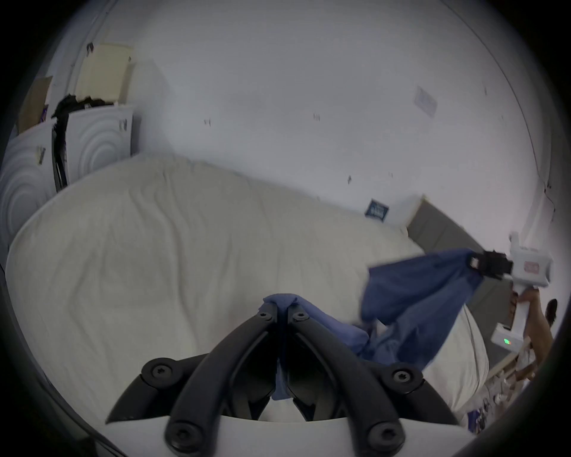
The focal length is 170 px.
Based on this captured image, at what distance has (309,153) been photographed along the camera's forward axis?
3.130 ft

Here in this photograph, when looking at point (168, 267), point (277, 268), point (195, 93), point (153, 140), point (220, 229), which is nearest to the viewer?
point (168, 267)

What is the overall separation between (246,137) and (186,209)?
2.156 ft

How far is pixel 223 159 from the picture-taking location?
0.980m

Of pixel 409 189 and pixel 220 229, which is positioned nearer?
pixel 220 229

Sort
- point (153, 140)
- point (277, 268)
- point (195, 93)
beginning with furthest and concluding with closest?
point (153, 140)
point (195, 93)
point (277, 268)

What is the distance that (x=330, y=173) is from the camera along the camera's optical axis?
101.3 centimetres

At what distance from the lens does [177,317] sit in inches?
9.13

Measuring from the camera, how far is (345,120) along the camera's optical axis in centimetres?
83.9

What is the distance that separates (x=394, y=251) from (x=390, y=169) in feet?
1.942

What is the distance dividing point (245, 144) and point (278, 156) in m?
0.216

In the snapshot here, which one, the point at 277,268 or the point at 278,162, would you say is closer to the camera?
the point at 277,268

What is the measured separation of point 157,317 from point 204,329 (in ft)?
0.298

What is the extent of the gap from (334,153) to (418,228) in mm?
778

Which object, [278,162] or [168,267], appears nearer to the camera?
[168,267]

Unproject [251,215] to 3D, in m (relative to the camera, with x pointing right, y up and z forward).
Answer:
(-0.122, 0.048, 0.587)

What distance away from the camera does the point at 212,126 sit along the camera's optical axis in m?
0.871

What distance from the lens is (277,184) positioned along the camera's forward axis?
1056 mm

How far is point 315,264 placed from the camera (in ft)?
1.564

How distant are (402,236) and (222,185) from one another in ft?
3.662

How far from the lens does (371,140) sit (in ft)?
2.902

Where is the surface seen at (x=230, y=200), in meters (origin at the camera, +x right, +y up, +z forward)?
(-0.217, 0.115, 0.631)

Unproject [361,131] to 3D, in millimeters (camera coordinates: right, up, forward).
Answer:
(462, 602, 862)
